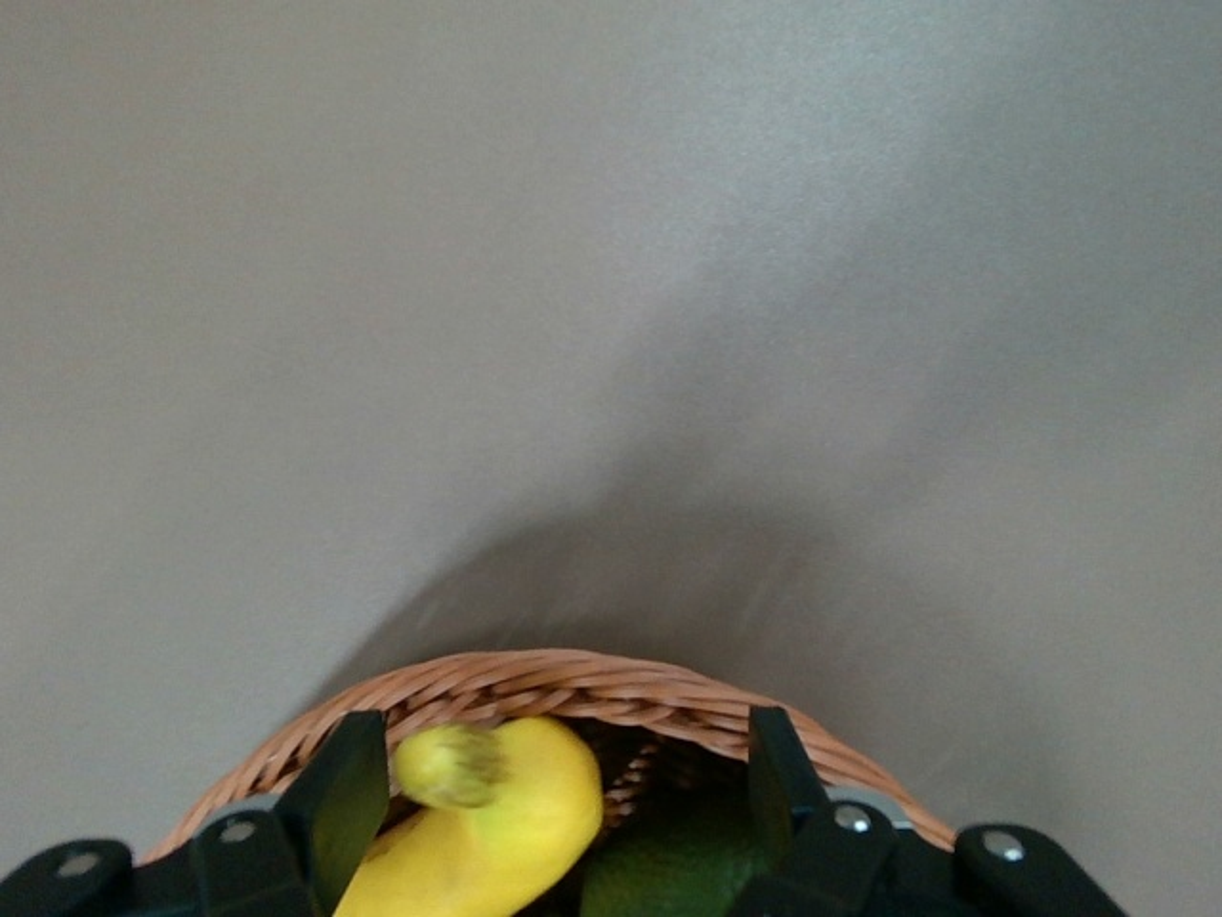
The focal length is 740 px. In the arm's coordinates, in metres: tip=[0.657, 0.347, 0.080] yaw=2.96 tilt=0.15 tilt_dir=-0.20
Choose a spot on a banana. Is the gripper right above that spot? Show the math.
Banana: at (510, 793)
Where the gripper would land: (582, 695)
Gap right in the picture ≈ -0.015 m
Gap up in the picture ≈ -0.019 m
Picture right, in the arm's axes = (cos(yaw), sin(yaw)) = (cos(2.96), sin(2.96)) = (-0.984, 0.181)
Picture up, in the arm's axes = (-sin(yaw), cos(yaw)) = (-0.181, -0.984)
Move = gap right * picture right + gap up * picture up = -0.015 * (-0.984, 0.181) + (-0.019) * (-0.181, -0.984) = (0.018, 0.016) m
Goal = tip + move = (0.657, 0.347) + (0.018, 0.016) = (0.675, 0.363) m
Length of the move = sqrt(0.018^2 + 0.016^2) = 0.024 m
Lined up (within 0.02 m)? 0.024 >= 0.02, so no
